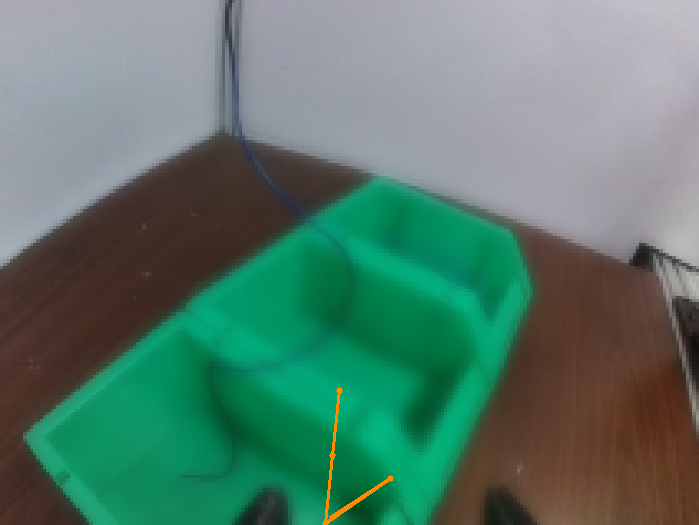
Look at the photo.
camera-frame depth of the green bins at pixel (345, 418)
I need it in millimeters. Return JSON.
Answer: {"answer_mm": 201}
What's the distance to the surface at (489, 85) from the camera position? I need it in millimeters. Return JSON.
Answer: {"answer_mm": 531}
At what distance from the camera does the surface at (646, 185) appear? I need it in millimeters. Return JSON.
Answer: {"answer_mm": 502}
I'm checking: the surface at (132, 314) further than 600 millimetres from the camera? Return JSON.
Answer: {"answer": false}
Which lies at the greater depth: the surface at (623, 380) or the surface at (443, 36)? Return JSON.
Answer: {"answer": "surface at (443, 36)"}
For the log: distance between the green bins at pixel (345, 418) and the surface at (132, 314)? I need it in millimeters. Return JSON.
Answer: {"answer_mm": 235}
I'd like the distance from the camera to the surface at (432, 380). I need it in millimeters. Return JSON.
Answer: {"answer_mm": 322}
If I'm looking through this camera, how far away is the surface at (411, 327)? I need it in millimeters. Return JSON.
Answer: {"answer_mm": 310}
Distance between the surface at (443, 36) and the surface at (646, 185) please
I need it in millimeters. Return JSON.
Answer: {"answer_mm": 349}
